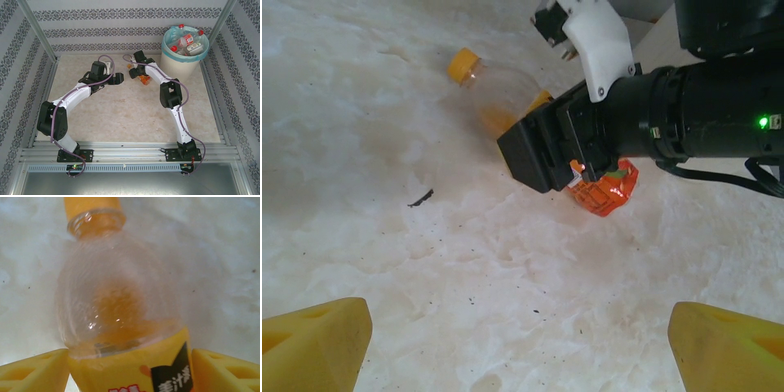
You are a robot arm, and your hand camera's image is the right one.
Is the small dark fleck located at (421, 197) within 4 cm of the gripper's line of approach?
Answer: no
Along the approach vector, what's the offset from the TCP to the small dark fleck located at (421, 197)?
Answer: 0.173 m or so.
